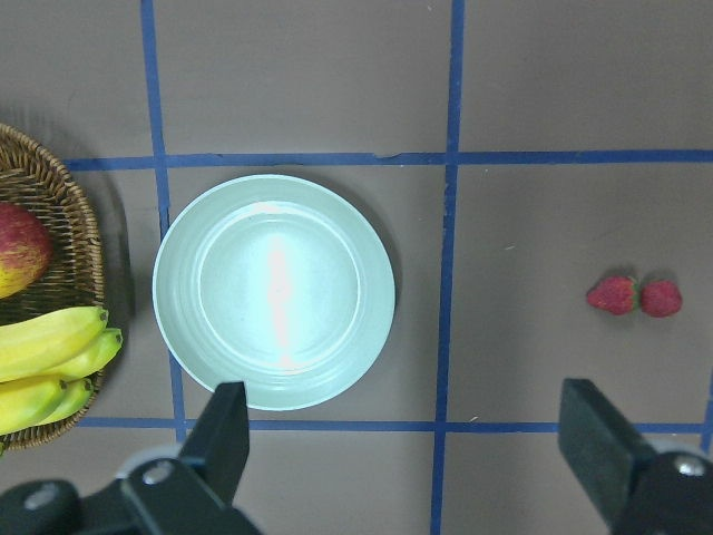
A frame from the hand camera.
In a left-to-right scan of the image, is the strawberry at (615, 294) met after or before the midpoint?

After

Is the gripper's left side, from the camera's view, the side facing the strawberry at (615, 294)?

No

